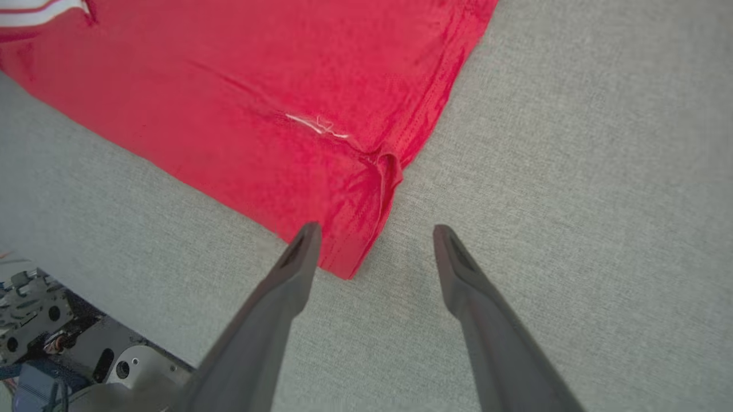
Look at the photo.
Quick check: how far is the spot at (552, 333) from the spot at (122, 28)? [meters] A rough figure will do. Return JSON. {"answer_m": 0.38}
What's the camera depth reading for the spot at (147, 276)? [meters] A rough figure will do. Return JSON. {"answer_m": 0.21}
In the actual world, the spot at (147, 276) is how far from the spot at (340, 58)? [meters] A rough figure will do. Return JSON. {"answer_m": 0.21}
If you stretched a string from the spot at (441, 28) straight to the spot at (398, 269), how long would it be? [meters] A rough figure will do. Return JSON. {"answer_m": 0.16}
